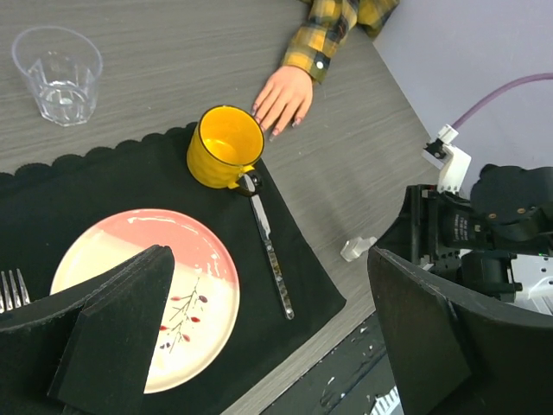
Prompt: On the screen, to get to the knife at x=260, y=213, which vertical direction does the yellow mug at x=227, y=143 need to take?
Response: down

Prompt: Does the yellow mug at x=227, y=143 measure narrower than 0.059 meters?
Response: no

